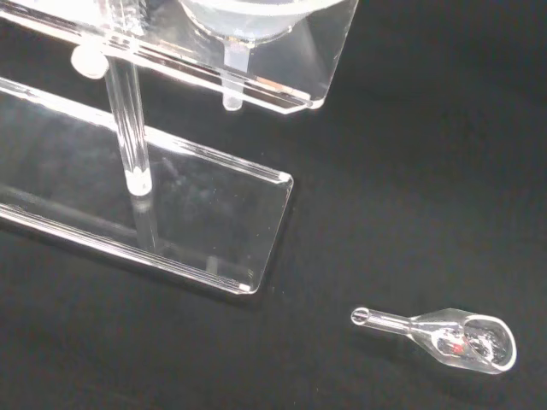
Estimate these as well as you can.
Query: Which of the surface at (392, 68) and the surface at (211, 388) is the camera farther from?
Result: The surface at (392, 68) lies farther out.
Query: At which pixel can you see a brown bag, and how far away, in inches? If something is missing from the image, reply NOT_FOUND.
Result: NOT_FOUND
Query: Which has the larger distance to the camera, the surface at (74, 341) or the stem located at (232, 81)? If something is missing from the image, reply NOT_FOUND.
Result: The surface at (74, 341) is deeper.
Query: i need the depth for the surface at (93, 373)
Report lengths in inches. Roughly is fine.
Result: The depth is 12 inches.
